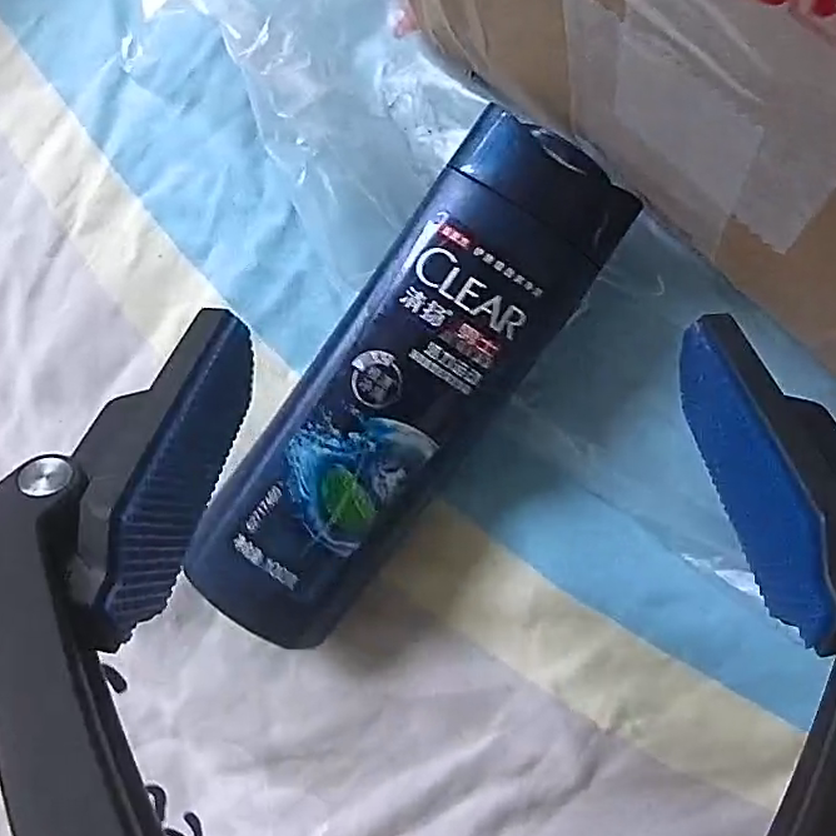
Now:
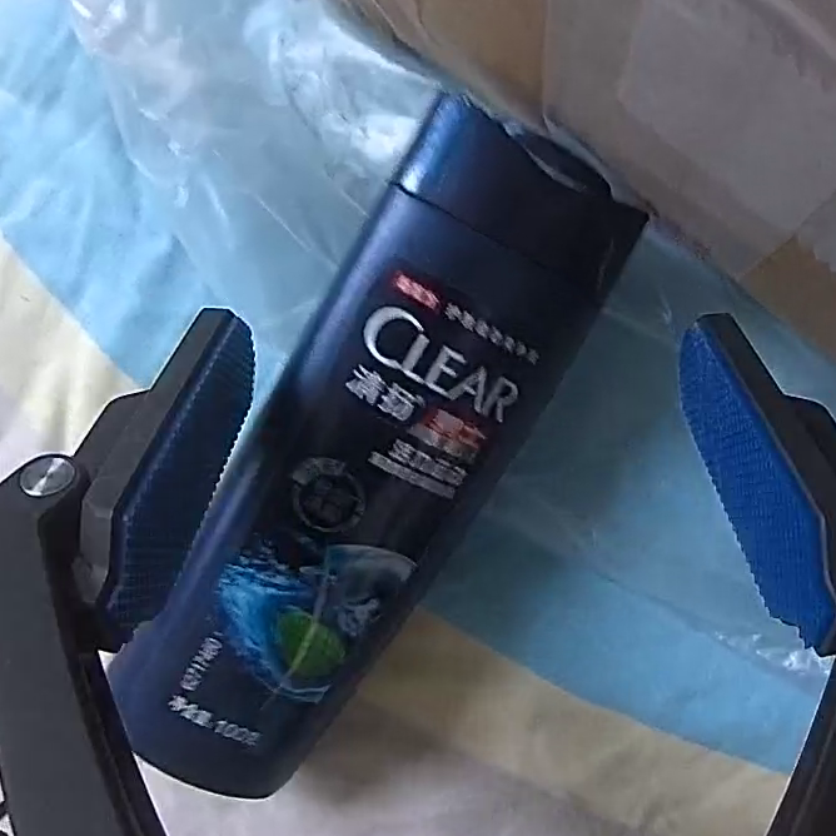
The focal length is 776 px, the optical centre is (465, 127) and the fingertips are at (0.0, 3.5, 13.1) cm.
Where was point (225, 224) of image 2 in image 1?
[333, 201]
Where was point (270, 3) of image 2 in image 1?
[378, 38]
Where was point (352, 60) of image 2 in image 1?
[438, 87]
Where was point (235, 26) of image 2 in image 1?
[349, 54]
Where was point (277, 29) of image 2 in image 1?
[381, 60]
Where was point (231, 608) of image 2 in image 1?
[294, 463]
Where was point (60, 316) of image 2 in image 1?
[189, 270]
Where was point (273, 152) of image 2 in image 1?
[371, 150]
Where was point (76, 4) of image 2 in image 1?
[230, 28]
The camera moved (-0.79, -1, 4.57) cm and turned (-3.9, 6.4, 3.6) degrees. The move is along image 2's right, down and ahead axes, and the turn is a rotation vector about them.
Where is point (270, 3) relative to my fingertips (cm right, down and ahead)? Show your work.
Match in image 1: (378, 38)
Lens distortion: too large to triangulate
Estimated depth ≈ 16.5 cm
Right of the camera ≈ -4.3 cm
Down from the camera ≈ -2.7 cm
Offset = (right, down, depth) − fingertips = (-4.3, -2.7, 16.5) − (0.0, 3.5, 13.1) = (-4.3, -6.2, 3.4) cm
Between the fingers? no
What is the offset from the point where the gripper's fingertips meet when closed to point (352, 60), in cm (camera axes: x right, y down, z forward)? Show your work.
Match in image 1: (438, 87)
Lens distortion: small
Without the rotation = (438, 87) rotated by (3.9, -6.4, -3.6) degrees = (346, 38)
Parallax in y = 38 − 60 = -22 px
Pixels from centre = 38 − 127 = -89 px
Depth = (focal length × move down − pixels from centre × move ahead) / parallax = (776 × (-1) − (-89) × 4.57) / (-22) = (-776 − (-406.73)) / (-22) = -369.27 / (-22) = 16.8 cm
Right of the camera = (x − centre x) × depth / focal length = (352 − 465) × 16.8 / 776 = -2.4 cm
Down from the camera = (y − centre y) × depth / focal length = (60 − 127) × 16.8 / 776 = -1.5 cm
Offset = (right, down, depth) − fingertips = (-2.4, -1.5, 16.8) − (0.0, 3.5, 13.1) = (-2.4, -5.0, 3.7) cm
Between the fingers? no
